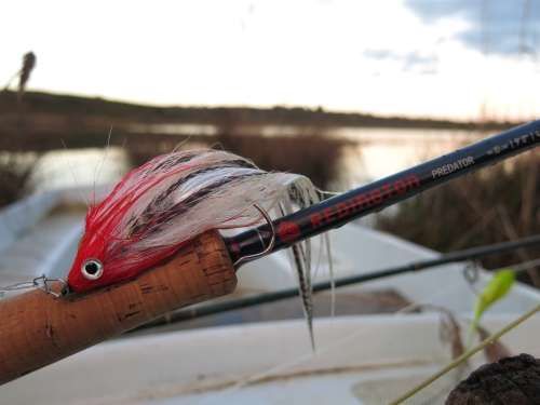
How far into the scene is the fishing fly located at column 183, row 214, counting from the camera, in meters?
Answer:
0.246 m
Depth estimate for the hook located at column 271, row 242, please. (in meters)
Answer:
0.241 m
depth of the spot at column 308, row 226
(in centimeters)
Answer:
24.5 cm
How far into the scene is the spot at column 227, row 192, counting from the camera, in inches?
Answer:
9.7 in
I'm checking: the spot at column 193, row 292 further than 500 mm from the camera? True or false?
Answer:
false
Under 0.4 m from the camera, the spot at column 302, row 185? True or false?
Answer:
true
